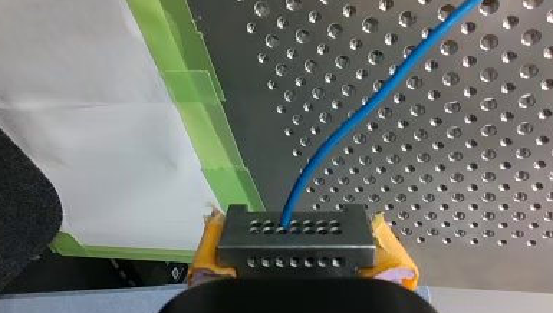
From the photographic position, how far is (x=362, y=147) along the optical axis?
30.9 cm

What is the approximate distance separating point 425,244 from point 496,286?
7.7cm

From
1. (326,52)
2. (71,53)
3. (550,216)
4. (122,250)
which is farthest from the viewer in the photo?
(122,250)

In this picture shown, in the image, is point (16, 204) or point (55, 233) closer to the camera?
point (16, 204)

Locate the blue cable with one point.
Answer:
(372, 104)

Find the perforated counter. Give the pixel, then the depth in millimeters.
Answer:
(484, 165), 290 millimeters

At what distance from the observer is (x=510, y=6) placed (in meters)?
0.220

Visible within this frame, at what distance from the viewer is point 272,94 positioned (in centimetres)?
29.9

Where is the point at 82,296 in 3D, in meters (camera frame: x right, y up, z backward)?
(-0.227, -0.164, -0.510)

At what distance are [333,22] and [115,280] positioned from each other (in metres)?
0.863

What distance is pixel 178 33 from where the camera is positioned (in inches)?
11.31

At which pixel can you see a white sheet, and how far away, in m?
(73, 131), 0.405 m

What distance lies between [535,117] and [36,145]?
44.1cm

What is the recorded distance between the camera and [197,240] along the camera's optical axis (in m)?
0.462

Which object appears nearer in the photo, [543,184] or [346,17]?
[346,17]

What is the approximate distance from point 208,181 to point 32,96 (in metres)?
0.172

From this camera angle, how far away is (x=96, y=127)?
15.24 inches

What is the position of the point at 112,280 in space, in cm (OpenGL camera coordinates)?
(-35.4, -26.9, -93.9)

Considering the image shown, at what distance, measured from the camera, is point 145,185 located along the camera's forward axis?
1.381ft

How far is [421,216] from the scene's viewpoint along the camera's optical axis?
13.32 inches
